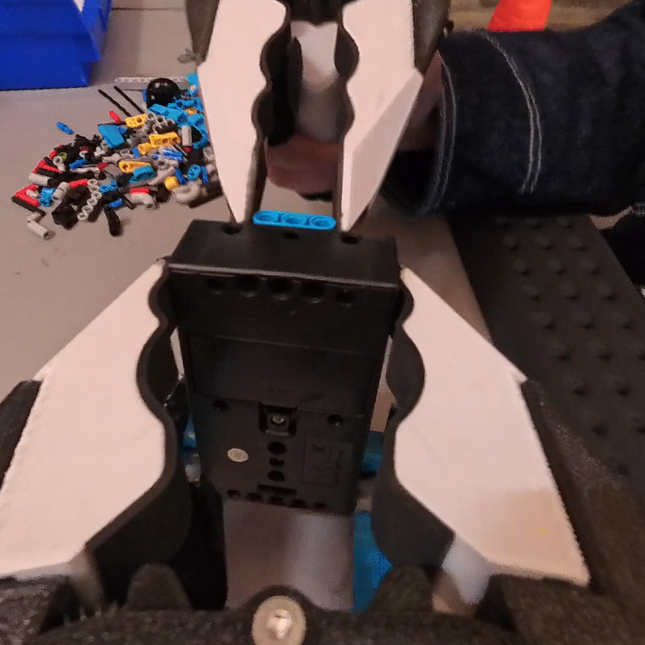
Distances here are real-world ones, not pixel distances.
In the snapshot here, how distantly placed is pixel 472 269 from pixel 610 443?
131 mm

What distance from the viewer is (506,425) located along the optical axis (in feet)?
0.275

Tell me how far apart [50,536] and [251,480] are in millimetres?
107

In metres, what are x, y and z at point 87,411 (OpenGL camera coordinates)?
(-0.040, -0.015, -0.080)

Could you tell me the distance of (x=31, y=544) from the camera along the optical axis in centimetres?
6.1

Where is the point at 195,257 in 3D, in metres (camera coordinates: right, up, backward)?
(-0.032, 0.016, -0.118)

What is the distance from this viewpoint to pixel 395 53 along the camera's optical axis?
15.9 cm

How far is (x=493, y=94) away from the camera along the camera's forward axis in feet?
1.000

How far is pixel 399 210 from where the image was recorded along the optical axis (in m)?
0.364

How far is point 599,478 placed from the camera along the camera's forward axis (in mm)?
77

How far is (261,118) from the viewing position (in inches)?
6.07

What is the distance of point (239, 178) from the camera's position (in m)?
0.139

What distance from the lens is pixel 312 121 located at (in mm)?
214

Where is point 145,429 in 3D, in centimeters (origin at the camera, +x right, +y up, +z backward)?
(-2.9, -1.7, -7.8)
